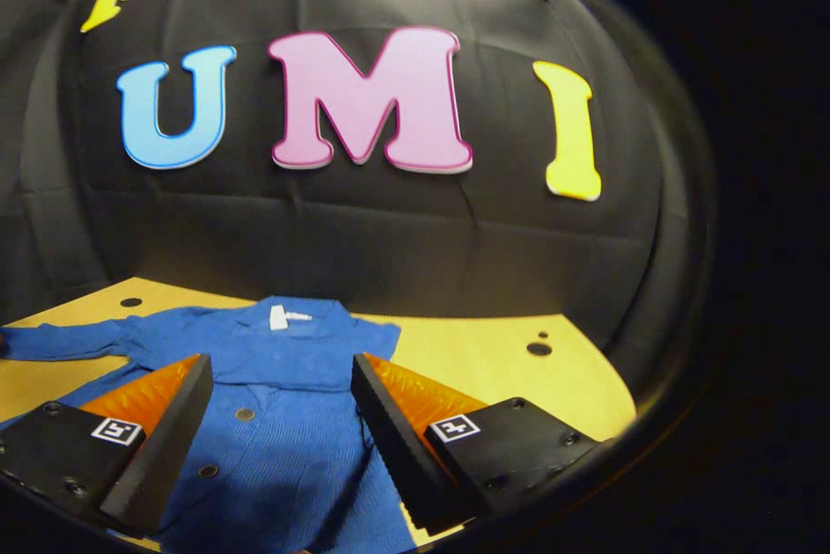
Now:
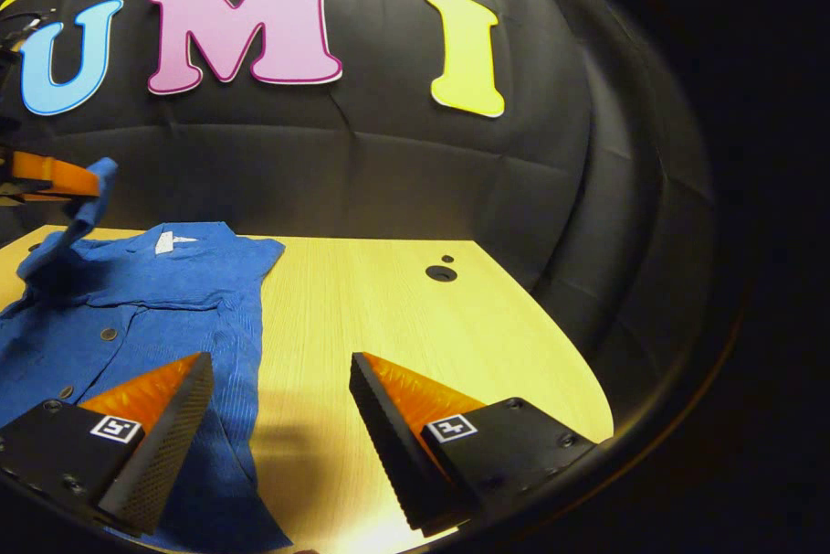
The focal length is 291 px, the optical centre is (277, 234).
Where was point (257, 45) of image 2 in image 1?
[392, 124]
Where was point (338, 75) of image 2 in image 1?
[468, 163]
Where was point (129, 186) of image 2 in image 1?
[240, 256]
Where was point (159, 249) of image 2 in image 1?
[273, 324]
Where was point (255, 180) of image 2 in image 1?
[378, 262]
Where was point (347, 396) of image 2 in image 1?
hidden
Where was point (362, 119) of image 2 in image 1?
[484, 206]
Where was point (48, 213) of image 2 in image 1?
[137, 264]
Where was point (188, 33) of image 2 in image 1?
[317, 101]
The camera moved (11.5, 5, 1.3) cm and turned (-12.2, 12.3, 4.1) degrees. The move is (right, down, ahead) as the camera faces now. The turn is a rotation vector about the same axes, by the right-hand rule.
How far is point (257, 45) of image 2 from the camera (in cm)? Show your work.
Same point in image 1: (392, 124)
Lens distortion: too large to triangulate
Depth by eye ≈ 39.6 cm
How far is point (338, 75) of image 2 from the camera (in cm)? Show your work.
Same point in image 1: (468, 163)
Lens distortion: too large to triangulate
Depth by eye ≈ 41.0 cm
